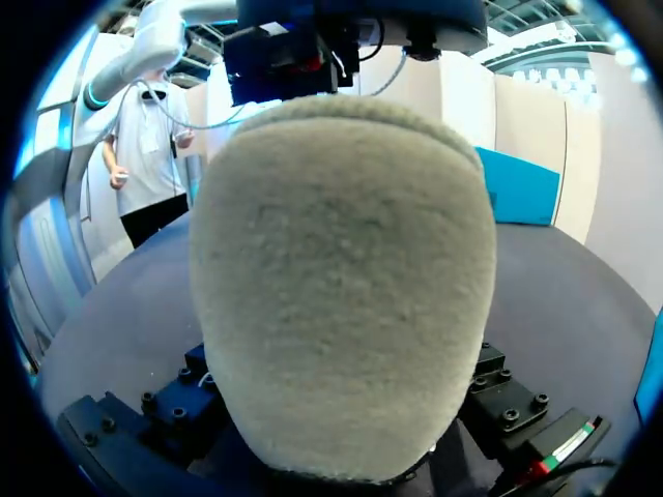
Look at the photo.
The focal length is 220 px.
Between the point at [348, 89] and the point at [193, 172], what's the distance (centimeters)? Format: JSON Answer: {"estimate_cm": 177.5}
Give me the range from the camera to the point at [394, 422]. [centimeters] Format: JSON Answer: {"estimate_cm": 4.2}
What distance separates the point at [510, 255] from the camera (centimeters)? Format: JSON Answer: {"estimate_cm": 24.4}
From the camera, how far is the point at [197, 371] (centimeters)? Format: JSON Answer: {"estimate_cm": 6.1}
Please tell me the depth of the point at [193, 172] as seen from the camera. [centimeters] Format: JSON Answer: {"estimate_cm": 180.1}
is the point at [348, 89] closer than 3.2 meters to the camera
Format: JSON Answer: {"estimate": true}
